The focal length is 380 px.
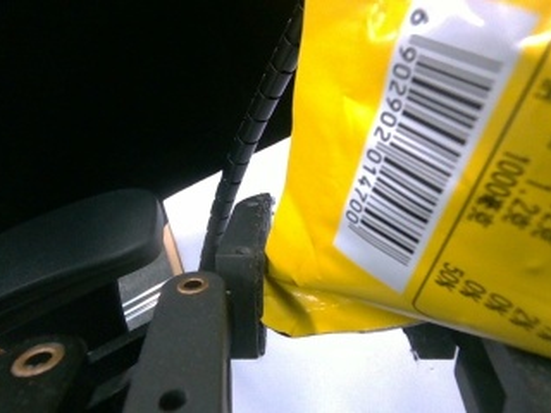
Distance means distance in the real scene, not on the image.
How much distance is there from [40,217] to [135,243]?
0.107 m

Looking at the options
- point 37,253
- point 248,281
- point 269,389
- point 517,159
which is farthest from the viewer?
point 37,253

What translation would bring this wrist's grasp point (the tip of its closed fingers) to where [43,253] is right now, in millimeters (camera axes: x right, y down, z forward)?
(-174, 26, 153)

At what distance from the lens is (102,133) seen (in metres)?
0.334

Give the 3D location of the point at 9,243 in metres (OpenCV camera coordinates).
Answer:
(-0.198, 0.028, 0.289)

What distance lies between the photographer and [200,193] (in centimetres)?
39.0

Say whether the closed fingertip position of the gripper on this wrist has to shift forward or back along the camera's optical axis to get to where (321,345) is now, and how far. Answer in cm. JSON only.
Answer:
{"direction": "forward", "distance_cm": 11.6}

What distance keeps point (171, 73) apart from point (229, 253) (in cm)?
28.2

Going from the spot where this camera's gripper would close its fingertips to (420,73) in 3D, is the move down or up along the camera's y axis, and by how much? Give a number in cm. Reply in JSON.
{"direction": "up", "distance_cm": 2.3}

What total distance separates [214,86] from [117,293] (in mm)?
195

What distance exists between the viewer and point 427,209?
5.2 cm

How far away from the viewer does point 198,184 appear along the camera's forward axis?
0.399 meters

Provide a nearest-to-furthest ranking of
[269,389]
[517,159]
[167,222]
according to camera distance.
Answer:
[517,159] → [269,389] → [167,222]

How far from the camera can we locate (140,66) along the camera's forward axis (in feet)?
1.023

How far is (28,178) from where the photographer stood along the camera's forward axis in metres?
0.333

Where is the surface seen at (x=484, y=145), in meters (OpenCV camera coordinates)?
(0.025, -0.007, 0.043)

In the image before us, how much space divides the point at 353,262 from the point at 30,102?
0.325m

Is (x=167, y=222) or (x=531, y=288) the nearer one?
(x=531, y=288)

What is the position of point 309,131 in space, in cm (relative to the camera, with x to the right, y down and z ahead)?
(0.6, -1.3, 6.3)

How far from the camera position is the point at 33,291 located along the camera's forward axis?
0.246 m

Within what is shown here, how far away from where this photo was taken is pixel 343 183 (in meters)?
0.061

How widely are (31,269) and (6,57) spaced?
0.154 m

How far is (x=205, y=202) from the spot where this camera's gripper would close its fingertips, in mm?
276

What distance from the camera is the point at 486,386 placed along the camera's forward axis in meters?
0.065

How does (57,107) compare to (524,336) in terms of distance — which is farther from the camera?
(57,107)

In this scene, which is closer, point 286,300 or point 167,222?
point 286,300

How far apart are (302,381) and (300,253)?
0.168m
